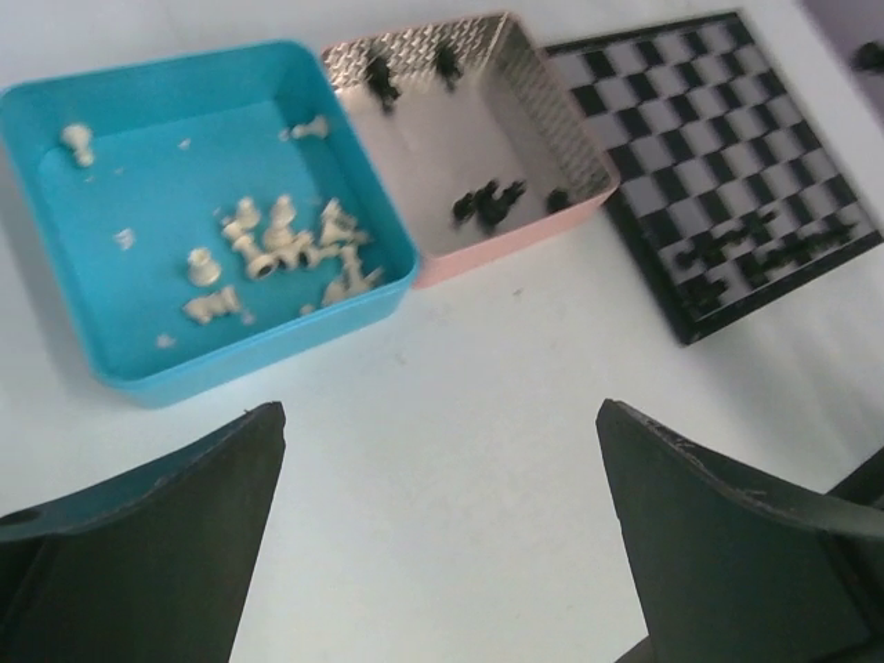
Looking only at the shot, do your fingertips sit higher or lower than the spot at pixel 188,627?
Higher.
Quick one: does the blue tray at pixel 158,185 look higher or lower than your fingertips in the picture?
Higher.
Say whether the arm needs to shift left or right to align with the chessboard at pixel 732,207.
Right.
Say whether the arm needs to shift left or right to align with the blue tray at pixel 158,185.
Left.
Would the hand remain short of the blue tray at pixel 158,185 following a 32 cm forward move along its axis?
Nope.
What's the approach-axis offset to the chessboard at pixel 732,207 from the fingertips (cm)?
About 30.4 cm.
